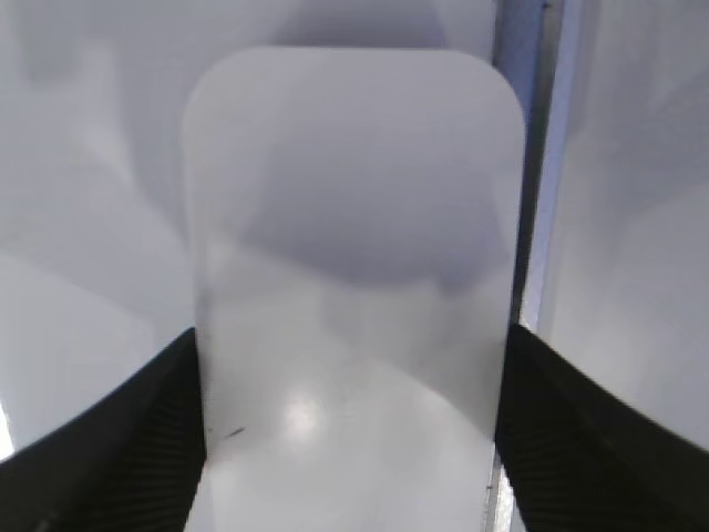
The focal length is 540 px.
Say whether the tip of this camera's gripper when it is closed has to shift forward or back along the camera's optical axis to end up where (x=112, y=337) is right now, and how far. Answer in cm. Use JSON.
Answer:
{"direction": "forward", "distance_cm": 2.1}

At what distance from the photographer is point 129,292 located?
13.8 centimetres

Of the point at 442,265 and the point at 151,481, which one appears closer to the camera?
the point at 151,481

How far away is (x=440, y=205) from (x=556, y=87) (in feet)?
0.179

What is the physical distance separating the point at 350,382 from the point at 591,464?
1.91 inches

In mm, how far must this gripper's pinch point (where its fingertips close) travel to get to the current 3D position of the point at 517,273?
57

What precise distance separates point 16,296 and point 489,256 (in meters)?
0.115

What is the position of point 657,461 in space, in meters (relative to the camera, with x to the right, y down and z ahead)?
(0.039, 0.028, 0.070)

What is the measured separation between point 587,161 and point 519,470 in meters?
0.079

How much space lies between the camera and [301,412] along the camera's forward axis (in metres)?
0.113

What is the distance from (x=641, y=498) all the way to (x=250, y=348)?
0.231 ft

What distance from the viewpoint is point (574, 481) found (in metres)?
0.082

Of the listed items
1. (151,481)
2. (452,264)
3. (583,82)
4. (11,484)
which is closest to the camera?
(11,484)

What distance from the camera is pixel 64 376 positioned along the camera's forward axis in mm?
145

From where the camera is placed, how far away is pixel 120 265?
0.135m

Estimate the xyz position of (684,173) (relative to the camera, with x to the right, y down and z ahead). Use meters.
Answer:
(0.086, -0.019, 0.144)

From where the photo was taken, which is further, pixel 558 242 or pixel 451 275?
pixel 558 242

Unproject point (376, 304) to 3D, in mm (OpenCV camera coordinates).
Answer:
(4, 12, 107)

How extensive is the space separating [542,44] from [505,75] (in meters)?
0.010

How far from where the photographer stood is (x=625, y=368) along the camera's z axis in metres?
0.165

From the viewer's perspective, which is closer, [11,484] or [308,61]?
[11,484]

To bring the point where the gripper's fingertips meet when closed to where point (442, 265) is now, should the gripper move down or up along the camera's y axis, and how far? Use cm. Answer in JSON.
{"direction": "up", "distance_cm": 2.2}

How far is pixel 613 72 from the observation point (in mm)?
133

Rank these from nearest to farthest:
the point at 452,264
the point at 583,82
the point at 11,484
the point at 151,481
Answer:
the point at 11,484, the point at 151,481, the point at 452,264, the point at 583,82

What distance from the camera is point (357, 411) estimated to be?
0.114 metres

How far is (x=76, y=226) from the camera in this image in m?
0.131

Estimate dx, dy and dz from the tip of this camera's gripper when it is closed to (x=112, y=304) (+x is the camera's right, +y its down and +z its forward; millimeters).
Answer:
(-61, -11, 18)
